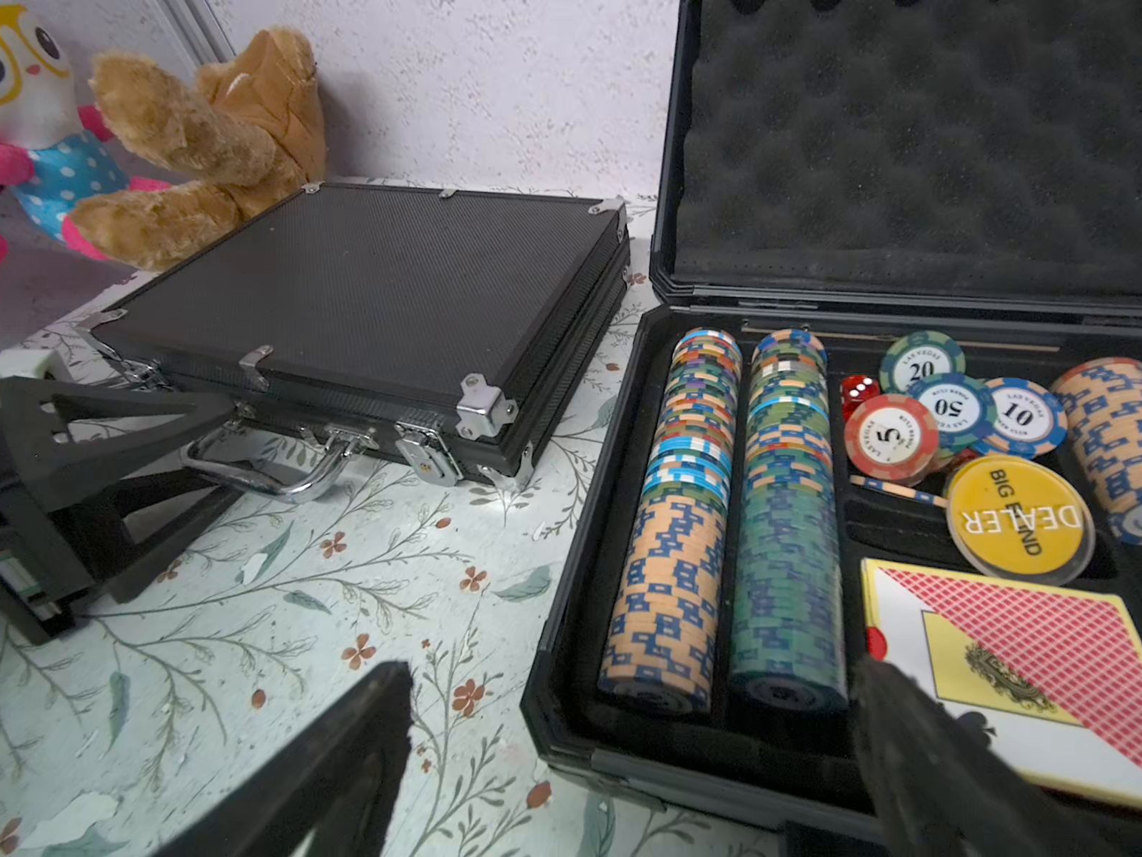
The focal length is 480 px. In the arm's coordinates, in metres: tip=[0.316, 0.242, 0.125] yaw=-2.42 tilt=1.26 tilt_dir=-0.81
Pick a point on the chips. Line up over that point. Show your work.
Chips: at (668, 519)
Spot straight below the gripper: (665, 768)
Error right in the picture ≈ 0.005 m
Error up in the picture ≈ 0.078 m
Picture right, in the arm's axes = (cos(yaw), sin(yaw)) = (cos(-2.42), sin(-2.42)) = (-0.751, -0.661)
Picture up, in the arm's axes = (-sin(yaw), cos(yaw)) = (0.661, -0.751)
Move = error right · picture right + error up · picture up = 0.005 · (-0.751, -0.661) + 0.078 · (0.661, -0.751) = (0.048, -0.062) m
Target = tip + move = (0.316, 0.242) + (0.048, -0.062) = (0.364, 0.180) m
Distance to move = √(0.048² + (-0.062)²) = 0.078 m
Lined up already (within 0.02 m)? 0.078 ≥ 0.02, so no
